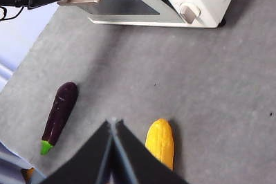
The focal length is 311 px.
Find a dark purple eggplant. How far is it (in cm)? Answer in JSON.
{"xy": [59, 109], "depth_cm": 67.7}
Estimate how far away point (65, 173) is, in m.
0.086
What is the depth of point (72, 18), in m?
0.942
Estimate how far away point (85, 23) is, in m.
0.880
